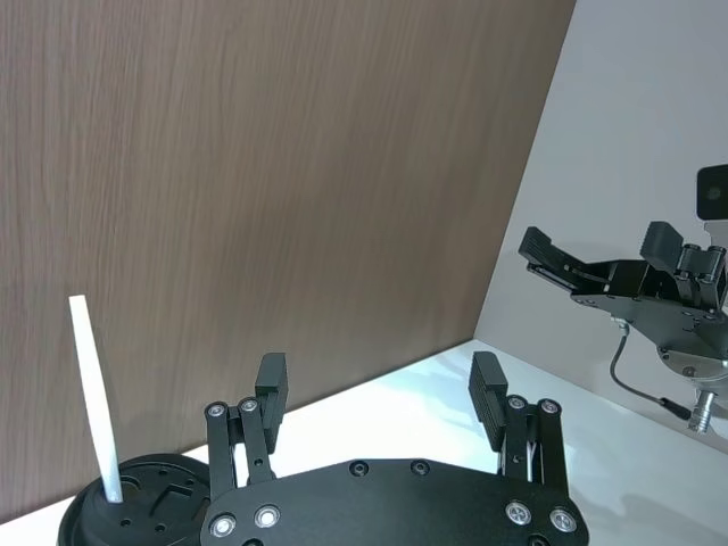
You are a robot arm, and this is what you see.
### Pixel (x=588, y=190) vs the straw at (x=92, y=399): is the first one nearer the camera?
No

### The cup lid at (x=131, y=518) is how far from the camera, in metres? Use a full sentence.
From the viewpoint of this photo, the cup lid at (x=131, y=518) is 0.229m away.

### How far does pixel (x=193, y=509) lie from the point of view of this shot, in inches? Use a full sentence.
Pixel (x=193, y=509) sits 9.6in from the camera.

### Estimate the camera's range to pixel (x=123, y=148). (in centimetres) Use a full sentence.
The depth of pixel (x=123, y=148) is 29.8cm.

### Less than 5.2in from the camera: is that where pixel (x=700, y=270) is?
No

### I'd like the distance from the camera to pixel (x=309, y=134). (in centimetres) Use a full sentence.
Looking through the camera, pixel (x=309, y=134) is about 41.9cm away.

